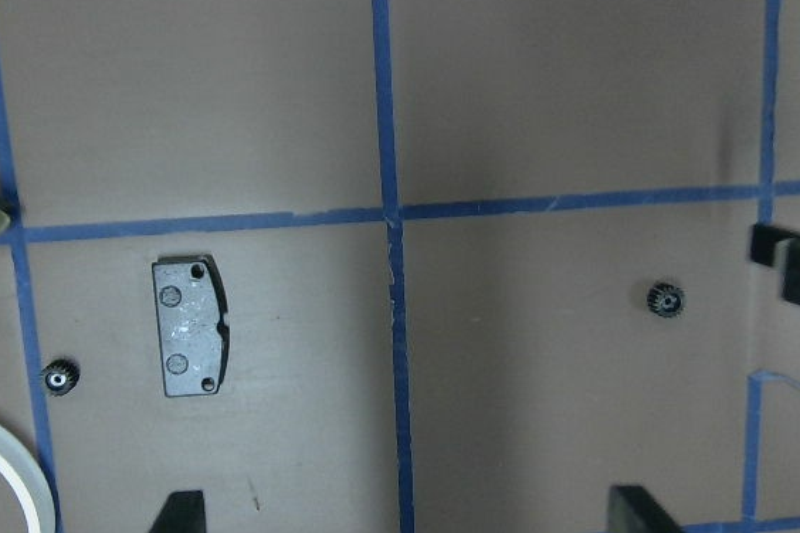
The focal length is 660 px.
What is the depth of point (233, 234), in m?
0.42
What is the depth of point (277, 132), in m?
0.41
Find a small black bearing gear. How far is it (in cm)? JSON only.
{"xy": [664, 298], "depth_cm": 42.8}
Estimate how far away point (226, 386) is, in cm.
44.0
